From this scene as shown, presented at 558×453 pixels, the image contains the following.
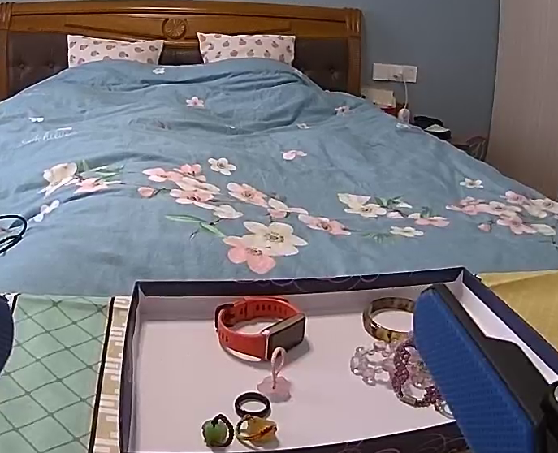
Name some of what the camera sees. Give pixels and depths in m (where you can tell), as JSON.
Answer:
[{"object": "green ring", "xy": [218, 432]}, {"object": "orange watch", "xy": [262, 328]}, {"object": "gold bangle", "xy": [388, 316]}, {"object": "amber ring", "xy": [258, 432]}, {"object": "pink charm", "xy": [279, 383], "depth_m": 0.334}, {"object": "blue floral duvet", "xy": [175, 164], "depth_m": 0.959}]

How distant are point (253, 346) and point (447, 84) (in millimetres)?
2580

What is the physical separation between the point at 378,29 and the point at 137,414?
248.5 centimetres

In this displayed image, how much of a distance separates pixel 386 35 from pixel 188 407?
2.480 metres

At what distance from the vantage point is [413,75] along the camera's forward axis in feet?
8.328

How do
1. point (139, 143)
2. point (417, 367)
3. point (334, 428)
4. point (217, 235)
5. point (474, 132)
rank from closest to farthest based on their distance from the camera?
point (334, 428) < point (417, 367) < point (217, 235) < point (139, 143) < point (474, 132)

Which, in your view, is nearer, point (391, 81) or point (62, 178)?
point (62, 178)

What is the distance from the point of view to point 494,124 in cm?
267.7

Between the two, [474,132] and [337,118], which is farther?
[474,132]

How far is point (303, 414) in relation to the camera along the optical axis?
312mm

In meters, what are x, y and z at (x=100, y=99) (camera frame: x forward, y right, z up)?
(1.674, -0.639, 0.450)

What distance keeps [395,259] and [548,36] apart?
6.796 feet

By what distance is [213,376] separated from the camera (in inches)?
13.43

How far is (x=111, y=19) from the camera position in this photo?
211.0 centimetres

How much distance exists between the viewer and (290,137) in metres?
1.480

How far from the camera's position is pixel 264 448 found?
281mm

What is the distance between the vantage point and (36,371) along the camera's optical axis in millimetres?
314

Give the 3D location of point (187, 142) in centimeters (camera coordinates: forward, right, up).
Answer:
(114.3, -21.3, 19.5)
